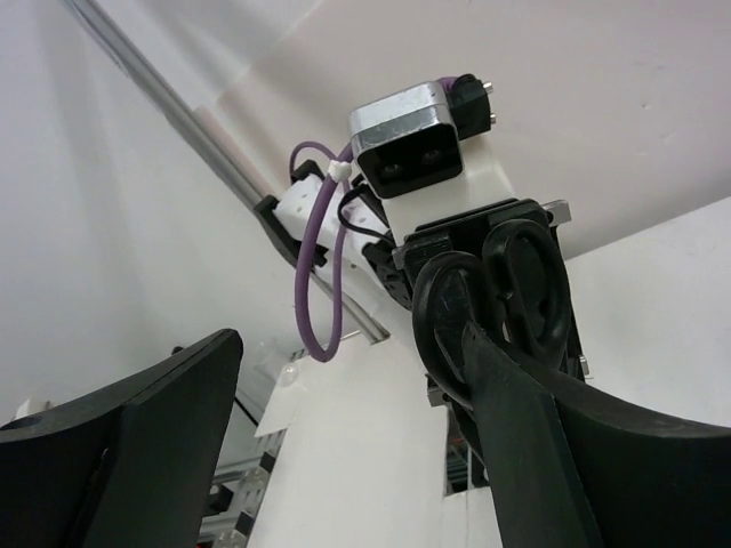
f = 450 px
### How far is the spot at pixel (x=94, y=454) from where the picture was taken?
Its depth is about 7.0 cm.

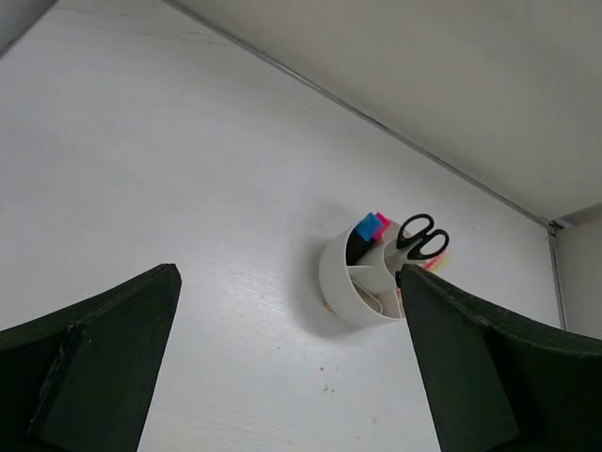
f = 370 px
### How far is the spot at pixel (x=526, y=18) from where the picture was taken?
Its depth is about 54.8 cm.

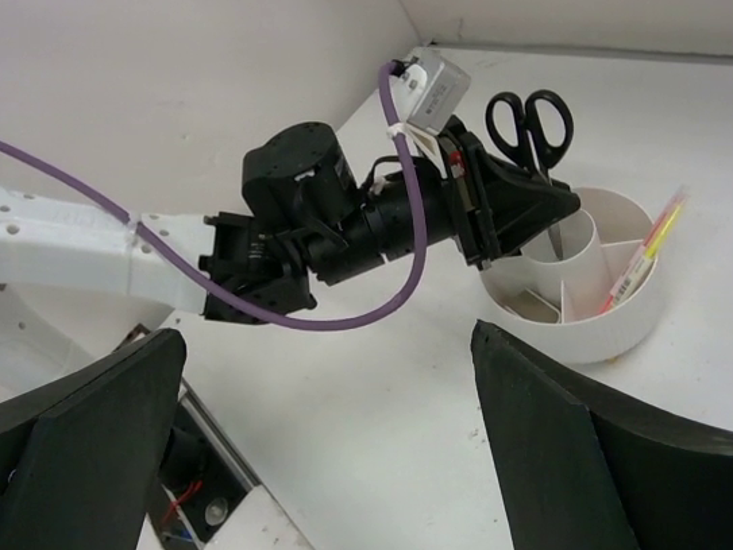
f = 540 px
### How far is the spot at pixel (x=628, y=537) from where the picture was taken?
Its depth is about 6.9 cm.

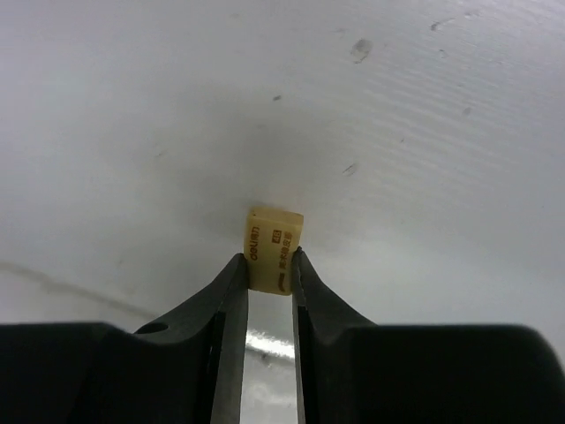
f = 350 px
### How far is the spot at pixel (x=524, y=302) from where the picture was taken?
Its depth is about 16.2 cm.

